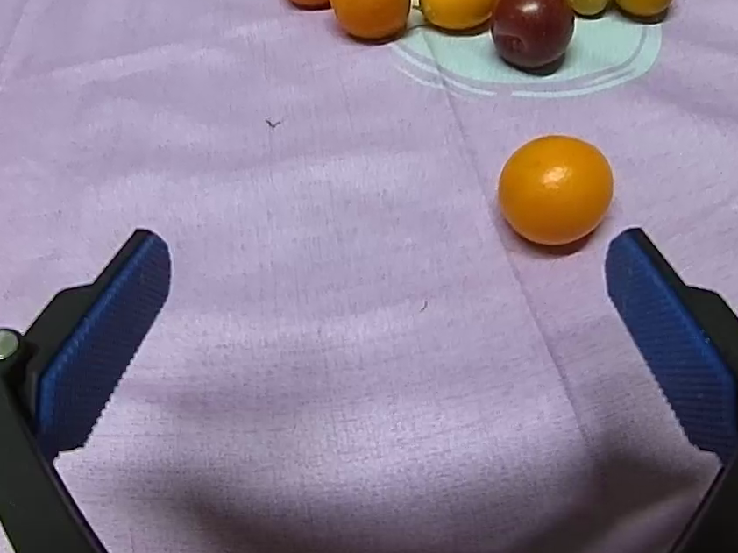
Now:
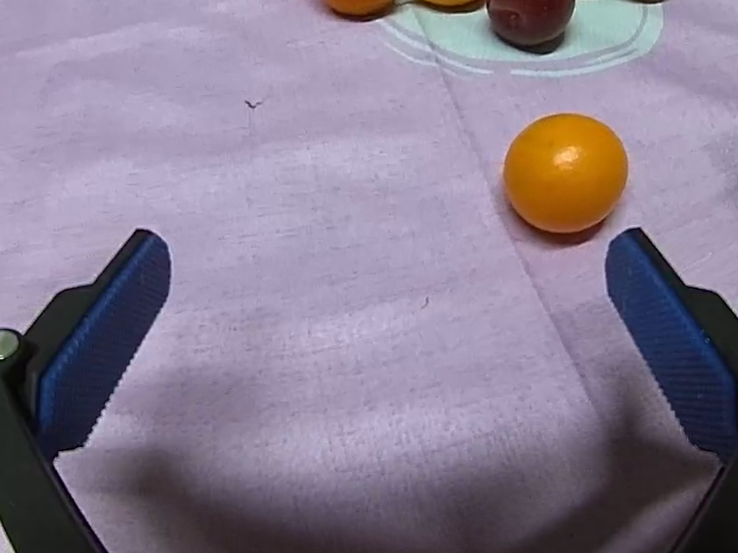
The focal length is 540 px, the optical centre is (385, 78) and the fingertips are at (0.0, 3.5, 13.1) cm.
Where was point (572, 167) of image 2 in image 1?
[558, 186]
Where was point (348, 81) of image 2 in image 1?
[359, 103]
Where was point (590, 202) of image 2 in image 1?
[576, 217]
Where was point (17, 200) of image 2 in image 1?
[53, 211]
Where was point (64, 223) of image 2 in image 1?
[99, 233]
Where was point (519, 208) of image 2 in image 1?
[512, 221]
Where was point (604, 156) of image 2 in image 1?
[590, 175]
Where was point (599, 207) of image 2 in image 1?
[585, 222]
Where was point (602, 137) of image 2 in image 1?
[589, 157]
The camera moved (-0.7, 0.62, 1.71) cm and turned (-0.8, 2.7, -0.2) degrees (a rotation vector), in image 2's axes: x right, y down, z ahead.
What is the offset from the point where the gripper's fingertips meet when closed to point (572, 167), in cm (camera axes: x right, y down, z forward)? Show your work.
Same point in image 1: (558, 186)
Lens distortion: small
With the camera's turn undone = (558, 186) rotated by (0.8, -2.7, 0.2) degrees = (530, 177)
Shift in x = 530 - 572 = -42 px
Pixels from centre = 530 - 385 = 145 px
Depth = (focal length × move right - pixels from centre × move ahead) / shift = (540 × (-0.7) - 145 × 1.71) / (-42) = (-378 - 247.95) / (-42) = -625.95 / (-42) = 14.9 cm
Right of the camera ≈ 5.4 cm
Down from the camera ≈ 2.6 cm
From the fingertips = (right, down, depth) - fingertips = (5.4, 2.6, 14.9) - (0.0, 3.5, 13.1) = (5.4, -0.9, 1.8) cm
Between the fingers? no
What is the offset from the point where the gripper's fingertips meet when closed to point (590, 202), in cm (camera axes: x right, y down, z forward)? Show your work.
Same point in image 1: (576, 217)
Lens distortion: large, but it has little effect on this depth
With the camera's turn undone = (576, 217) rotated by (0.8, -2.7, 0.2) degrees = (547, 208)
Shift in x = 547 - 590 = -43 px
Pixels from centre = 547 - 385 = 162 px
Depth = (focal length × move right - pixels from centre × move ahead) / shift = (540 × (-0.7) - 162 × 1.71) / (-43) = (-378 - 277.02) / (-43) = -655.02 / (-43) = 15.2 cm
Right of the camera ≈ 6.2 cm
Down from the camera ≈ 3.7 cm
From the fingertips = (right, down, depth) - fingertips = (6.2, 3.7, 15.2) - (0.0, 3.5, 13.1) = (6.2, 0.2, 2.1) cm
Between the fingers? no
